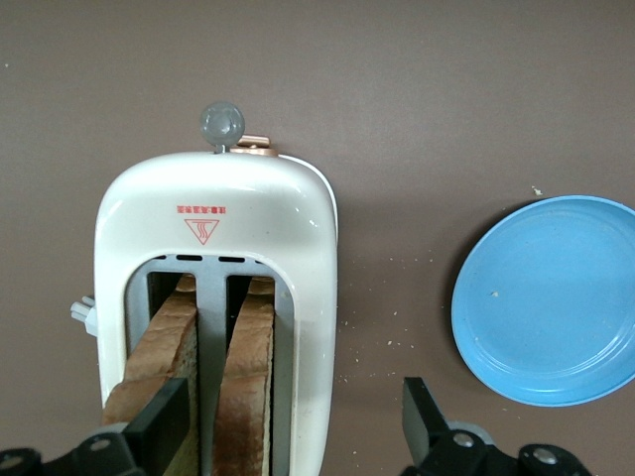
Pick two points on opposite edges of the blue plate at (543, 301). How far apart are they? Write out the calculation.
Real size ≈ 19.2 cm
Edge pixels: (543, 200), (543, 405)
Apparent size = 405 - 200 = 205 px
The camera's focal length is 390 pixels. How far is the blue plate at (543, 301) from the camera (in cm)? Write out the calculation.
Distance = focal length · real size / apparent size = 390 · 19.2 / 205 = 36.5 cm
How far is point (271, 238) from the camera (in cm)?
19.0
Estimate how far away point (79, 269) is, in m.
0.36
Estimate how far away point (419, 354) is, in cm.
37.5
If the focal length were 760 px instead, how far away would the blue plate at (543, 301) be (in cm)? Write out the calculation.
Distance = focal length · real size / apparent size = 760 · 19.2 / 205 = 71.2 cm
